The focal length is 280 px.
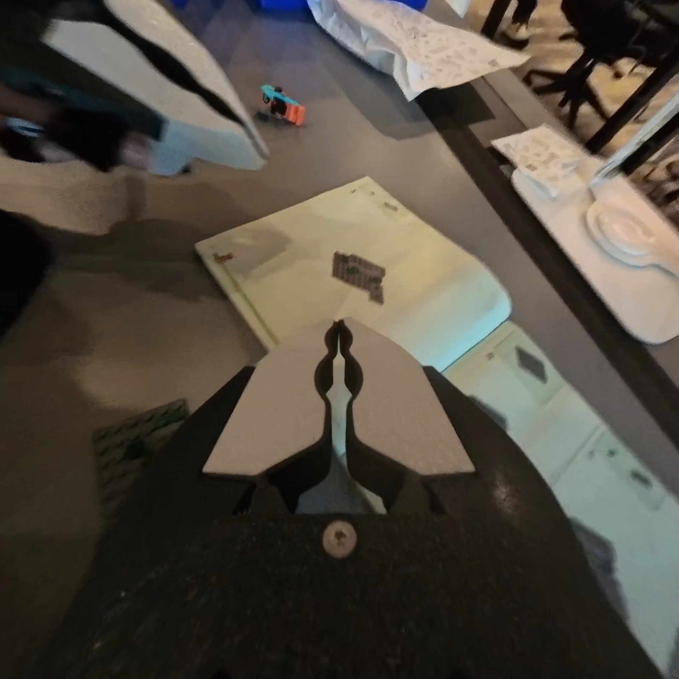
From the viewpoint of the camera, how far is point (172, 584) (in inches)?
1.74

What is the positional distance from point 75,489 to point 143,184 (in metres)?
0.23

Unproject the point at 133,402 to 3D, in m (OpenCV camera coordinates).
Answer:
(-0.125, 0.038, 0.172)

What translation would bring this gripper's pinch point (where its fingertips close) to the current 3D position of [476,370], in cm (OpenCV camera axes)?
(10.1, 3.2, 6.8)

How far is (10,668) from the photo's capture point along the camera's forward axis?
0.407 ft

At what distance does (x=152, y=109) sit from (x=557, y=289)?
32.4 centimetres

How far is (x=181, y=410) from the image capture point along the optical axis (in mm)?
174

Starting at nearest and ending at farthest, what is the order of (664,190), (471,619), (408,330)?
(471,619) → (408,330) → (664,190)

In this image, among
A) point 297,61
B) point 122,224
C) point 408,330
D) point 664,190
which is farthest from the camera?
point 664,190

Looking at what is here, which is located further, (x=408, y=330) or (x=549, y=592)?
(x=408, y=330)

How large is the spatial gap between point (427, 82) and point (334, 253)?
0.25 m

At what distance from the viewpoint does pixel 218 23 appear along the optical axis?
1.125 ft

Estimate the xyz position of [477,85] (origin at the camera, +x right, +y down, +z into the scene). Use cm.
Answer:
(18.9, -34.7, 38.9)

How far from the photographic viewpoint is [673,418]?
0.23 meters

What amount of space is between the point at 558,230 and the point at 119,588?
1.282 feet

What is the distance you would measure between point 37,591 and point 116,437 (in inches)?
2.79

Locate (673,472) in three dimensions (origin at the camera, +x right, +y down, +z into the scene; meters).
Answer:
(0.248, 0.099, 0.212)

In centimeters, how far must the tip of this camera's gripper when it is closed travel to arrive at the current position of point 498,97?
45.6

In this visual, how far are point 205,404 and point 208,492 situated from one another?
28mm

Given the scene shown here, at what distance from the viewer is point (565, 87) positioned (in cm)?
164.5

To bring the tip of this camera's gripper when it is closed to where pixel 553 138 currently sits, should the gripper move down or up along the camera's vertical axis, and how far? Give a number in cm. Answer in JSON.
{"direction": "up", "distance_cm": 24.0}

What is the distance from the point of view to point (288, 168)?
0.27m

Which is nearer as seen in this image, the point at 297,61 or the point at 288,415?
the point at 288,415

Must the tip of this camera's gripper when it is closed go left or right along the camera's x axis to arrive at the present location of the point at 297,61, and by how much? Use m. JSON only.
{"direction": "left", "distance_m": 0.050}

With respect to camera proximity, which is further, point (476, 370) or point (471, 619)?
point (476, 370)

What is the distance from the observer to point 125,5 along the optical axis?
0.419 feet

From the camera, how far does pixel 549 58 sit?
2121 millimetres
